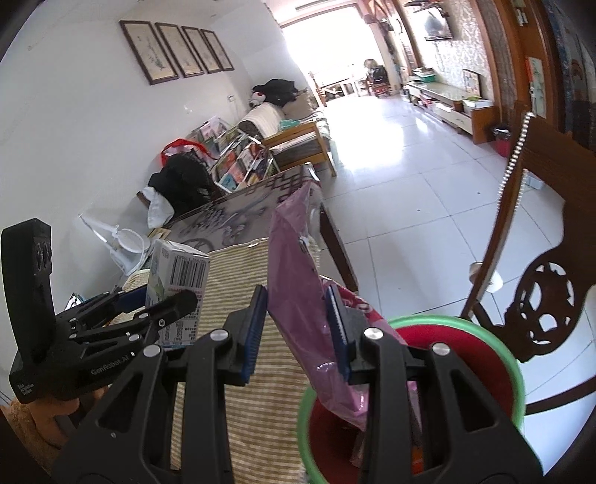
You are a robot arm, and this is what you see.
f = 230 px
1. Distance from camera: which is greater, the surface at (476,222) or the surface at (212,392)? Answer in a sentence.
Checking the surface at (476,222) against the surface at (212,392), the farther from the camera turns out to be the surface at (476,222).
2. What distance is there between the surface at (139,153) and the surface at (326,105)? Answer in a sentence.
As the crow flies, the surface at (139,153) to the surface at (326,105) is 494.0 cm.
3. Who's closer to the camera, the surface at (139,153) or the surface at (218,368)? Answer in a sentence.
Of the surface at (139,153) and the surface at (218,368), the shallower in depth is the surface at (218,368).
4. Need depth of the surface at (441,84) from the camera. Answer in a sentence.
By my estimate, the surface at (441,84) is 215.1 cm from the camera.
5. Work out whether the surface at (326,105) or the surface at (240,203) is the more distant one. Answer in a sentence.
In terms of distance to the camera, between the surface at (326,105) and the surface at (240,203) the larger belongs to the surface at (326,105).
